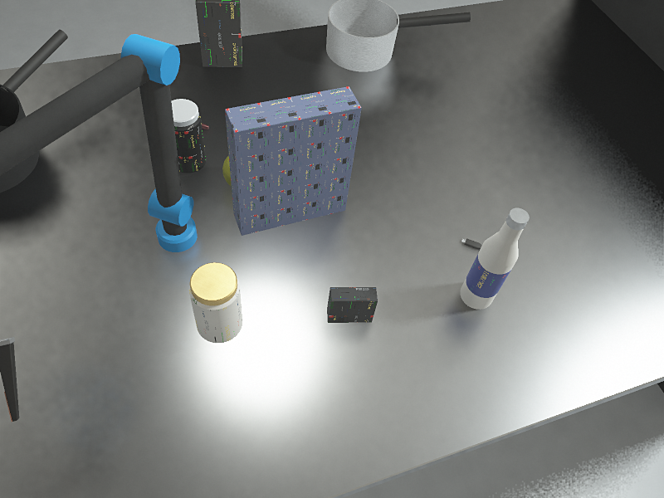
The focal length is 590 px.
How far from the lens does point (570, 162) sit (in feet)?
4.255

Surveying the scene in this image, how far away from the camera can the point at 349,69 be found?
1.420 m

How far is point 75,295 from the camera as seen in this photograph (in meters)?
1.004

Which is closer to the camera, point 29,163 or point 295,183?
point 295,183

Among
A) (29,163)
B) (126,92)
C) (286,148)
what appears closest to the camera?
(126,92)

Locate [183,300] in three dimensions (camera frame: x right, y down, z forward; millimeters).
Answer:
(-257, 90, 1015)

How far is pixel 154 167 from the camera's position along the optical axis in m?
0.927

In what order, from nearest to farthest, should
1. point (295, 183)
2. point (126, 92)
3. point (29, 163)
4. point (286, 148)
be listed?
1. point (126, 92)
2. point (286, 148)
3. point (295, 183)
4. point (29, 163)

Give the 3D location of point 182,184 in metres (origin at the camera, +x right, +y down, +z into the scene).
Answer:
(-0.298, -0.128, 1.167)

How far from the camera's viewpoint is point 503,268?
948 millimetres

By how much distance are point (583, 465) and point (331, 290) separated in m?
1.109

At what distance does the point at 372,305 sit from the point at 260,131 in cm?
33.2

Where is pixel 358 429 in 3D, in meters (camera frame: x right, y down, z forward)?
(0.040, 0.279, 0.909)

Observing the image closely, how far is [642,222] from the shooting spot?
120.9 cm

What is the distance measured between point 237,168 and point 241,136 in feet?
0.229

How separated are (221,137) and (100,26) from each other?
1.729 meters

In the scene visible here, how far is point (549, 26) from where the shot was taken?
1.601 metres

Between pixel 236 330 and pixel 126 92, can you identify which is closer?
pixel 126 92

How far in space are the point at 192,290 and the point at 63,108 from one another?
0.304 metres

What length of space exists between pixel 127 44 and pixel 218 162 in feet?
1.453

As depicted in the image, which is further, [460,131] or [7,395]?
[460,131]

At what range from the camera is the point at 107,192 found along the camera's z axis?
1139 millimetres

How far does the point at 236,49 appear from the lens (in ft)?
4.433
